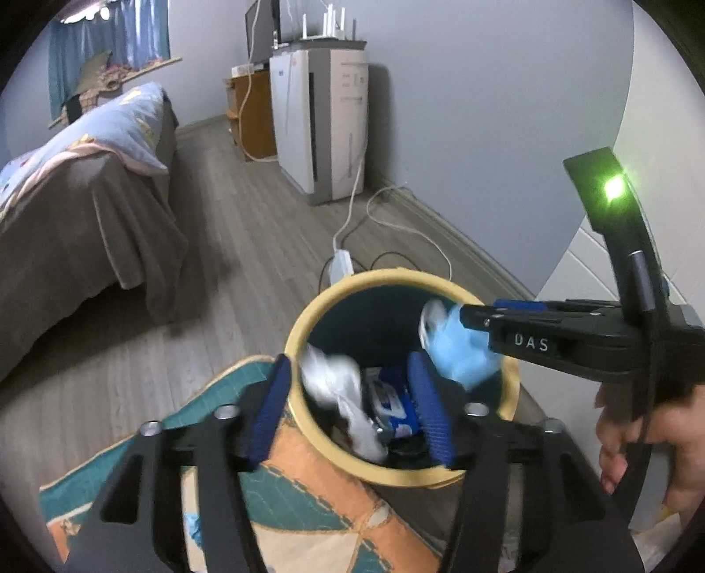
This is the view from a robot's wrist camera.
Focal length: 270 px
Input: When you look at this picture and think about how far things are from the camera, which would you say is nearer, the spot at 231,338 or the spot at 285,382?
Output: the spot at 285,382
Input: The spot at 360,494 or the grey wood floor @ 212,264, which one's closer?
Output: the spot at 360,494
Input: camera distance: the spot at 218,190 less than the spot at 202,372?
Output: no
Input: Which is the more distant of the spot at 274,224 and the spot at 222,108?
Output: the spot at 222,108
